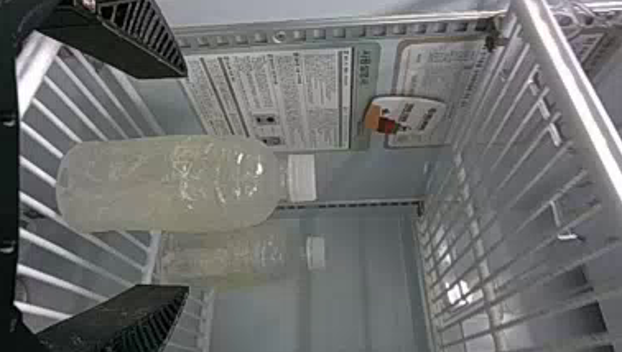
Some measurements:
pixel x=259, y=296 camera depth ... 464 mm
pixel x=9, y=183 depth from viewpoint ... 82 mm
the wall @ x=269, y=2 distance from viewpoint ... 234 mm
